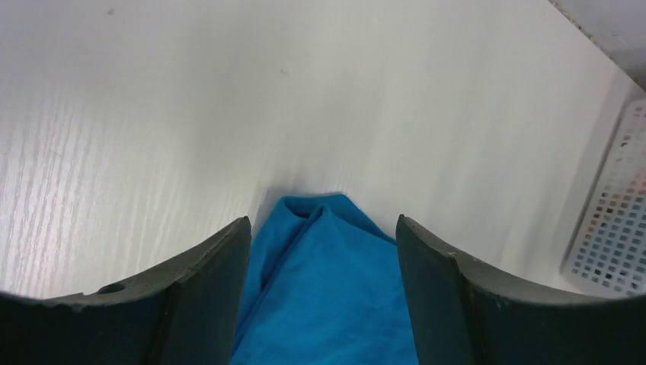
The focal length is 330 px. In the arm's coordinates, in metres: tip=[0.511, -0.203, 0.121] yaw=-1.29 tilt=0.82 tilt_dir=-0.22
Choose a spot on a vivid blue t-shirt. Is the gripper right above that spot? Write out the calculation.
Vivid blue t-shirt: at (327, 296)
Going straight down, the gripper lands at: (258, 185)
Error right in the image: about 0.049 m
Error up in the image: about -0.094 m
Image right, in the arm's axes = (cos(yaw), sin(yaw)) = (cos(-1.29), sin(-1.29)) = (0.277, -0.961)
Image up, in the arm's axes = (-sin(yaw), cos(yaw)) = (0.961, 0.277)
Move = error right * image right + error up * image up = 0.049 * (0.277, -0.961) + (-0.094) * (0.961, 0.277) = (-0.077, -0.073) m
Target = tip + move = (0.511, -0.203) + (-0.077, -0.073) = (0.434, -0.276) m
Length of the move = sqrt((-0.077)^2 + (-0.073)^2) = 0.106 m
Lined up (within 0.02 m)? 0.106 >= 0.02, so no
